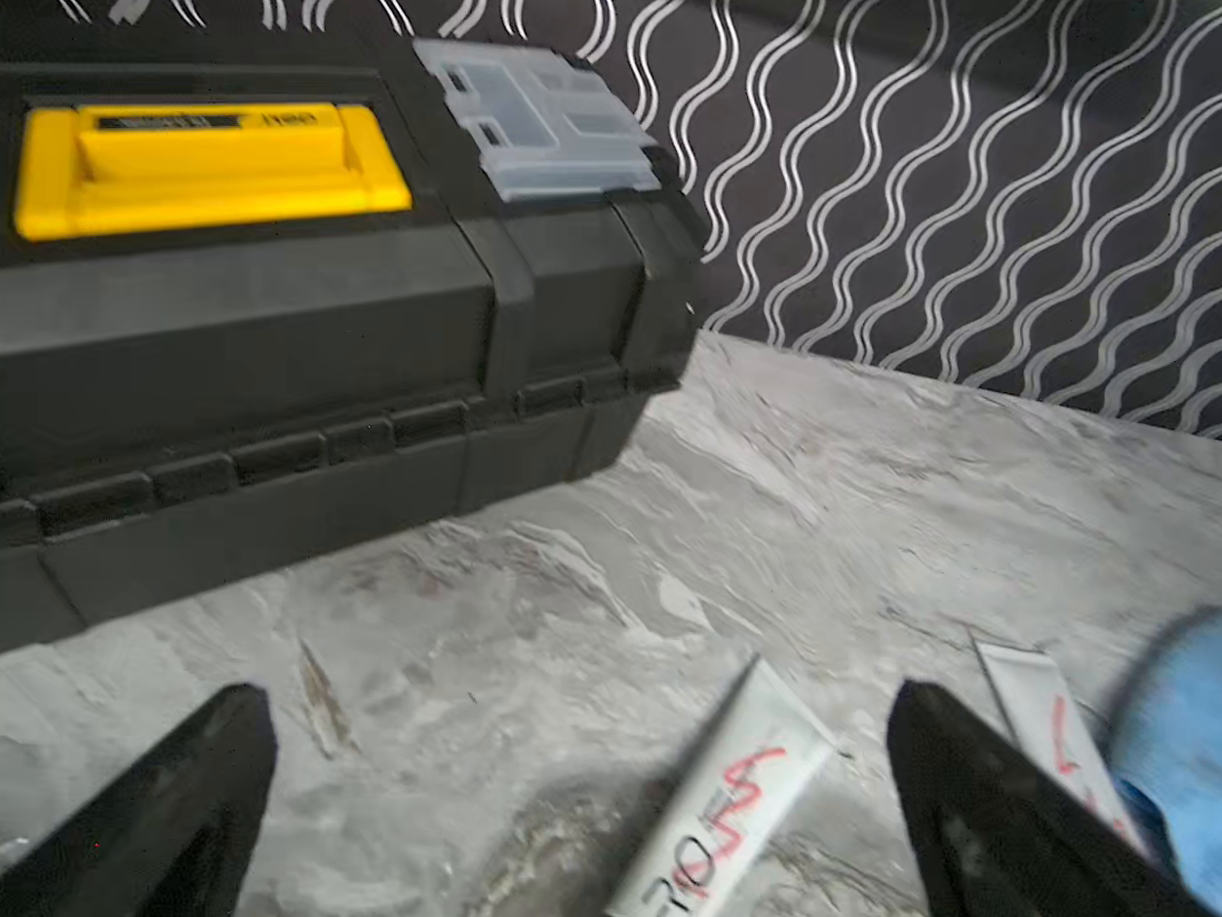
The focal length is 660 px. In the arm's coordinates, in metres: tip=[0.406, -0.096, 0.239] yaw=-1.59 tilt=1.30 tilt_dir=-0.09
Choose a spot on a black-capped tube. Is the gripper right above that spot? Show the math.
Black-capped tube: pixel (727, 821)
Going straight down, the gripper lands: below the picture
Gap right in the picture ≈ 0.116 m
Gap up in the picture ≈ 0.048 m
Picture right, in the arm's axes = (cos(yaw), sin(yaw)) = (cos(-1.59), sin(-1.59)) = (-0.019, -1.000)
Picture up, in the arm's axes = (-sin(yaw), cos(yaw)) = (1.000, -0.019)
Move = gap right × picture right + gap up × picture up = 0.116 × (-0.019, -1.000) + 0.048 × (1.000, -0.019) = (0.046, -0.117) m
Goal = tip + move = (0.406, -0.096) + (0.046, -0.117) = (0.452, -0.213) m
Length of the move = √(0.046² + (-0.117)²) = 0.126 m
Lined up (within 0.02 m)? 0.126 ≥ 0.02, so no
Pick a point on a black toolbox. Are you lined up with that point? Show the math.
Black toolbox: pixel (191, 285)
Going straight down, the gripper lands: below the picture
Gap right in the picture ≈ -0.117 m
Gap up in the picture ≈ 0.134 m
Picture right, in the arm's axes = (cos(yaw), sin(yaw)) = (cos(-1.59), sin(-1.59)) = (-0.019, -1.000)
Picture up, in the arm's axes = (-sin(yaw), cos(yaw)) = (1.000, -0.019)
Move = gap right × picture right + gap up × picture up = -0.117 × (-0.019, -1.000) + 0.134 × (1.000, -0.019) = (0.136, 0.114) m
Goal = tip + move = (0.406, -0.096) + (0.136, 0.114) = (0.542, 0.018) m
Length of the move = √(0.136² + 0.114²) = 0.177 m
Lined up (within 0.02 m)? 0.177 ≥ 0.02, so no
